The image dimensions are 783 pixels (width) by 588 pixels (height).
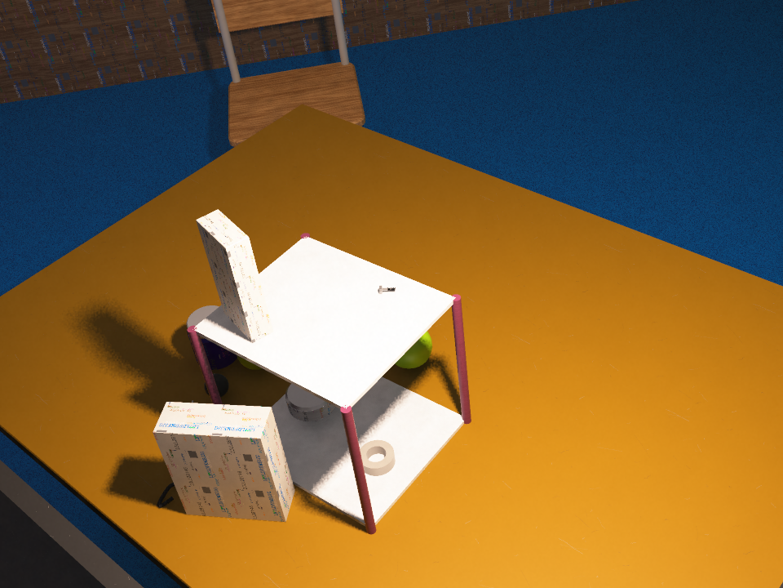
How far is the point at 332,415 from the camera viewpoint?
163.7 cm

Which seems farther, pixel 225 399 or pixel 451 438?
pixel 225 399

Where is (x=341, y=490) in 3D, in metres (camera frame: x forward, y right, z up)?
(1.516, -0.079, -0.308)

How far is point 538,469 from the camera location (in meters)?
1.512

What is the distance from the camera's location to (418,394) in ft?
5.415

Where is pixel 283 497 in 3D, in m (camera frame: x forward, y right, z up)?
(1.474, -0.165, -0.311)

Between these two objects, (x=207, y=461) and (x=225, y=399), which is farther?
(x=225, y=399)

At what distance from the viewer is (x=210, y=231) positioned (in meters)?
1.316

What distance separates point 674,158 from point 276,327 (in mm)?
2455

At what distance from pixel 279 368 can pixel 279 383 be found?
0.370 meters

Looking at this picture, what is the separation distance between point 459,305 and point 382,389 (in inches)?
12.06

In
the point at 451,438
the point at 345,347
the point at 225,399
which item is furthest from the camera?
the point at 225,399

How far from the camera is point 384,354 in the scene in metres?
1.353

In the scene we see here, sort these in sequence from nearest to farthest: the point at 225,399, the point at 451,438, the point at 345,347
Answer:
the point at 345,347, the point at 451,438, the point at 225,399

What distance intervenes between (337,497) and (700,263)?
0.835 m

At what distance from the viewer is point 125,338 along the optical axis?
1854 millimetres

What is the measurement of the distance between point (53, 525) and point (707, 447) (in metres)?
1.025

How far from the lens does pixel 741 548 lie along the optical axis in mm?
1370

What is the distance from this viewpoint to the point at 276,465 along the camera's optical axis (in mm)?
1438

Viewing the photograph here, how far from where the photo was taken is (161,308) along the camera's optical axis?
191.0cm

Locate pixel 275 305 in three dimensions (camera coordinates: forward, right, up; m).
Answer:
(1.457, -0.175, -0.018)

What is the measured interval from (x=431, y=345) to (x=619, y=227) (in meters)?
0.517
